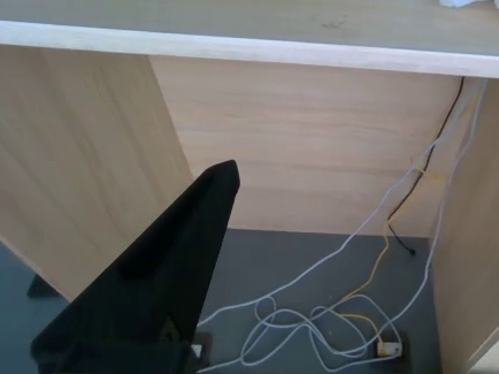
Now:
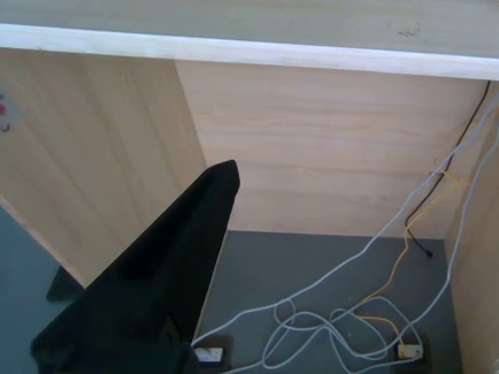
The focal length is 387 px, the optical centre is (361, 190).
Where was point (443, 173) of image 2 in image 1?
[421, 170]
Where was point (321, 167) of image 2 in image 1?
[300, 164]
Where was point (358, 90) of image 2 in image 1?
[333, 87]
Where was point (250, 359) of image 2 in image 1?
[228, 356]
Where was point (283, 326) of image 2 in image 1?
[263, 323]
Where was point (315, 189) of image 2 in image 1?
[296, 186]
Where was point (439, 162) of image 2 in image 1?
[416, 160]
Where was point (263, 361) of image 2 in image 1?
[242, 358]
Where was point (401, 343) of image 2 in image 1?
[380, 341]
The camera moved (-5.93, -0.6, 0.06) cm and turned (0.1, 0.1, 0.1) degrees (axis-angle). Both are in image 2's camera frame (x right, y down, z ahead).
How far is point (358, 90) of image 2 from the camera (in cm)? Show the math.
Match in image 1: (333, 87)
Lens distortion: small
With the camera's turn undone = (333, 87) rotated by (-0.1, -0.1, -0.1) degrees = (332, 88)
Disparity in x = 332 - 358 = -26 px
Pixels from centre = 332 - 361 = -29 px
Depth = (focal length × move right - pixels from centre × move ahead) / disparity = (387 × (-5.93) - (-29) × 0.06) / (-26) = (-2294.91 - (-1.74)) / (-26) = -2293.17 / (-26) = 88.2 cm
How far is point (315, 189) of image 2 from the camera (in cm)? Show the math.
Match in image 1: (296, 186)
Lens distortion: small
With the camera's turn undone = (296, 186) rotated by (-0.1, -0.1, -0.1) degrees = (295, 187)
Disparity in x = 295 - 315 = -20 px
Pixels from centre = 295 - 361 = -66 px
Depth = (focal length × move right - pixels from centre × move ahead) / disparity = (387 × (-5.93) - (-66) × 0.06) / (-20) = (-2294.91 - (-3.96)) / (-20) = -2290.95 / (-20) = 114.5 cm
